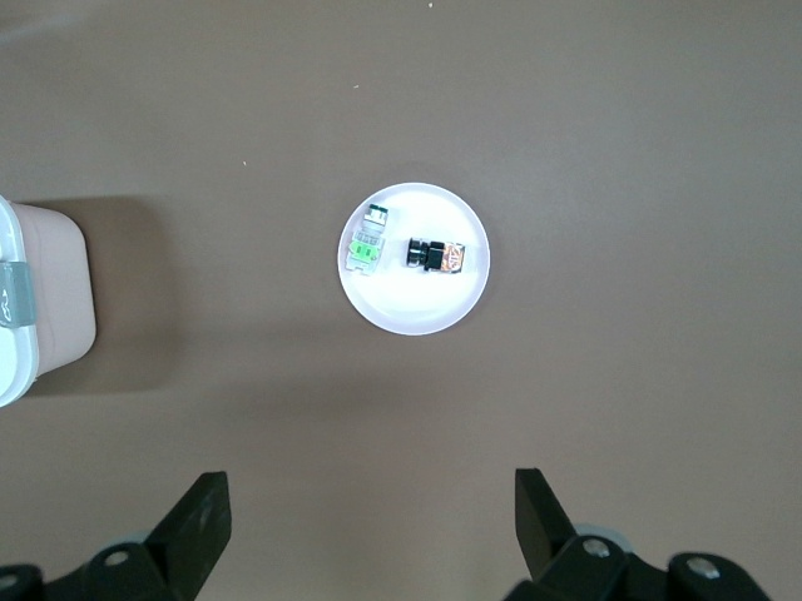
How would the gripper need to translate, in its own coordinates, for its tips to touch the green-and-grey component at (x=366, y=244)? In inches, please.
1.2 to the left, 3.1 up, 16.8 forward
